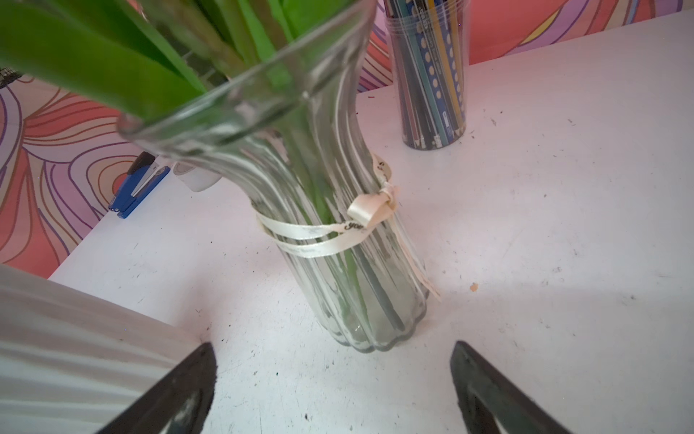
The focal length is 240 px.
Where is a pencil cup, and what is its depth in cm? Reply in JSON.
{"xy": [427, 24], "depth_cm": 23.3}
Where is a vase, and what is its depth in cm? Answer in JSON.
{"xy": [297, 163], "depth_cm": 9.2}
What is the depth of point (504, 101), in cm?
34.1
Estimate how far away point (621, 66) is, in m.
0.304
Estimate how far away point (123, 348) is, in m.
0.190
